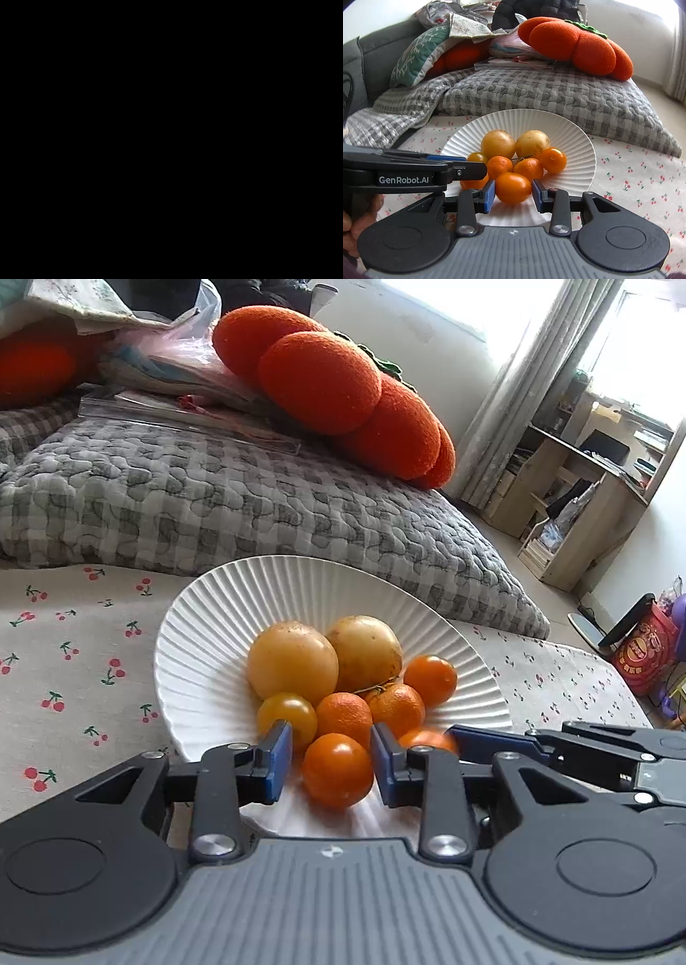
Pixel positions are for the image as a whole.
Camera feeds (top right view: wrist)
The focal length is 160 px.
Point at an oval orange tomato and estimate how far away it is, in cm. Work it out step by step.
Position in the image: (513, 188)
Endpoints: (513, 172), (513, 204)
Span in the image = 204 - 172 = 32 px
Real span ~ 2.9 cm
Distance from the camera = focal length * real span / span in the image = 160 * 2.9 / 32 = 14.5 cm
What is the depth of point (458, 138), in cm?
24.5
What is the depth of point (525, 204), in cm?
16.5
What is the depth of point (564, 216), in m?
0.067
